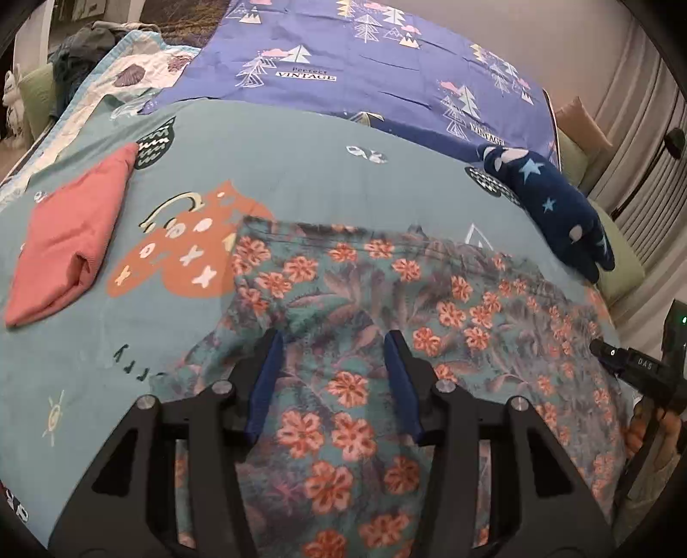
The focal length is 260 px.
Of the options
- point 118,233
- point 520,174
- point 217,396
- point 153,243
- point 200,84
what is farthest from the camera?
point 200,84

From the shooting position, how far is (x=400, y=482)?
78mm

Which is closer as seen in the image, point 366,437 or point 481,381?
point 366,437

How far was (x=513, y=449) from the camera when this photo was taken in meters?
0.05

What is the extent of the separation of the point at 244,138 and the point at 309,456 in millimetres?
335

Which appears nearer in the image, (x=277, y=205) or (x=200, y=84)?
(x=277, y=205)

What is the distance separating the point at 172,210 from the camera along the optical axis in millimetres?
216

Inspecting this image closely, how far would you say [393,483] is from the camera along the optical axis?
77 millimetres

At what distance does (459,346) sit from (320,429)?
9.3cm

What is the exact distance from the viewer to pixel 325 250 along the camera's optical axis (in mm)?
160

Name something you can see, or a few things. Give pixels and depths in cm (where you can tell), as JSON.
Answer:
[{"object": "pale wall", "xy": [558, 38]}, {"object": "teal bedspread", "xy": [279, 171], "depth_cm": 23.8}, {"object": "orange teapot motif", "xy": [188, 262], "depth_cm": 16.3}, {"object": "purple-blue sheet", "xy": [365, 64], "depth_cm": 63.3}]

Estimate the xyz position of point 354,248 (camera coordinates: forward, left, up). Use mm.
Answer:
(163, -14, 14)

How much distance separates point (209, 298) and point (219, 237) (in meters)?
0.06

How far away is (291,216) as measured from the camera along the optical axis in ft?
0.62

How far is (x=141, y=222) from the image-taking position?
215mm

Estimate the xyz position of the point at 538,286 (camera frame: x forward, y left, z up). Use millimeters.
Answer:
(198, -199, -15)

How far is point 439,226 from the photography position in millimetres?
221

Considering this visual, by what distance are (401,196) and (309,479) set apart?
23.0 centimetres
